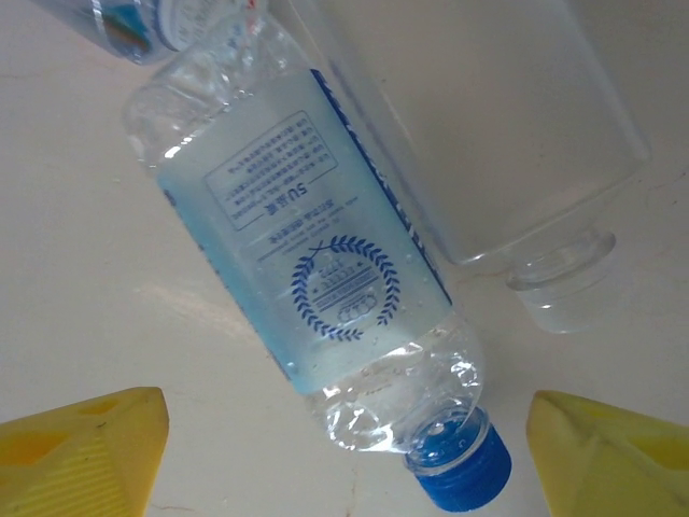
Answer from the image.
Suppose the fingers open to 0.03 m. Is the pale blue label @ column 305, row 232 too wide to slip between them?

yep

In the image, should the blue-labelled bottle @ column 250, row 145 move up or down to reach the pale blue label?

down

